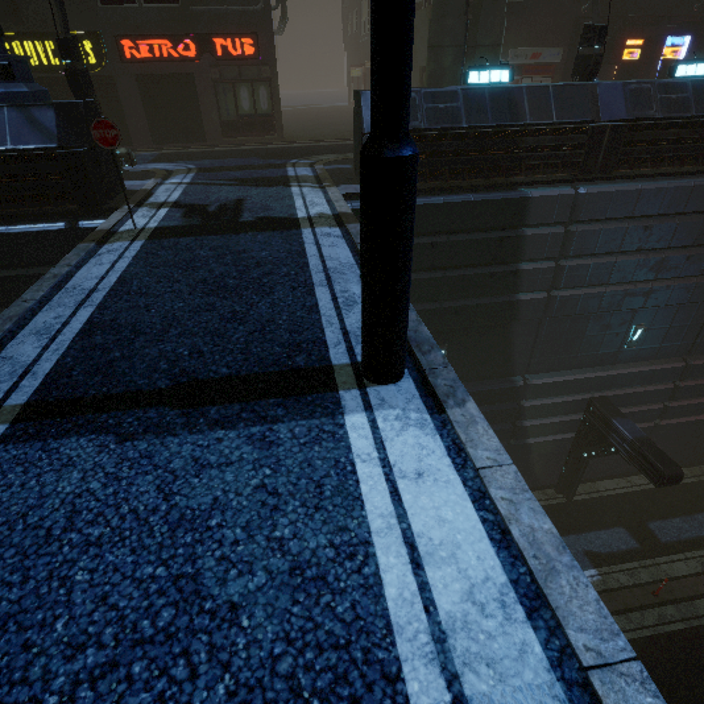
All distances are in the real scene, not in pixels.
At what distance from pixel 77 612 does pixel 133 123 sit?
2075 centimetres

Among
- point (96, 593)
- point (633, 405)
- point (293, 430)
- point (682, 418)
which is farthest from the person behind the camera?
point (682, 418)

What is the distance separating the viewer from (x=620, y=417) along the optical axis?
1393cm

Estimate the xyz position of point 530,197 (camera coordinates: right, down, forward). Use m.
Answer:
(4.42, -3.81, 10.71)

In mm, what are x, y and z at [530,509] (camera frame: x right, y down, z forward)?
(1140, 1010, 2655)

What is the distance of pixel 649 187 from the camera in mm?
11110

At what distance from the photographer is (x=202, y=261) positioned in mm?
6630

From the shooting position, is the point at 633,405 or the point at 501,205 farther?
the point at 633,405

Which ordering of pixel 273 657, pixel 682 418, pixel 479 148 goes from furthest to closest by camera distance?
1. pixel 682 418
2. pixel 479 148
3. pixel 273 657

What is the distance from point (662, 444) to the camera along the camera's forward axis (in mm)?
17430

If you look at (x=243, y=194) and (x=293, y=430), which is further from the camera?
(x=243, y=194)

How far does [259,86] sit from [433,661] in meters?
21.3

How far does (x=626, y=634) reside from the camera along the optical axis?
12751 mm

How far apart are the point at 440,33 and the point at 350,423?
43.5ft

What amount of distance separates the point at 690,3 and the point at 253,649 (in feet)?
92.3

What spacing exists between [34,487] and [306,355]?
243cm

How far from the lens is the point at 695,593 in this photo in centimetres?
1375

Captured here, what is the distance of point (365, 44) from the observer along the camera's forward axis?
3068cm

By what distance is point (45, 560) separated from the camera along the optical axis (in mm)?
2435

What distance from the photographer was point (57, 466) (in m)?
3.08

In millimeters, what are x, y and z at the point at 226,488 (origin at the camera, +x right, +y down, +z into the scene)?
(-873, 950, 2870)

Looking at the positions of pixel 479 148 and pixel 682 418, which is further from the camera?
pixel 682 418

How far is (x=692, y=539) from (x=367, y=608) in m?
19.1
